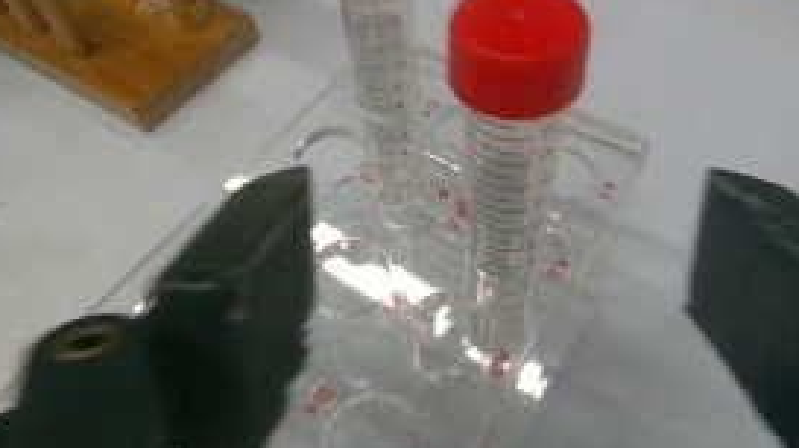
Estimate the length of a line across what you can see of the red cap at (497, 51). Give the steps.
True size ≈ 1.9 cm
Endpoints: (449, 51), (586, 51)
Apparent size = 586 - 449 = 137 px
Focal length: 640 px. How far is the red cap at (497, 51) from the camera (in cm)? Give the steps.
Depth = focal length · true size / apparent size = 640 · 1.9 / 137 = 8.9 cm
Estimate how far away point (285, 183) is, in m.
0.09
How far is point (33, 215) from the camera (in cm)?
23.0
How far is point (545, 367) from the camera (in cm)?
18.8
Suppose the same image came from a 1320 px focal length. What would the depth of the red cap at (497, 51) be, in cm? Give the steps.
Depth = focal length · true size / apparent size = 1320 · 1.9 / 137 = 18.3 cm
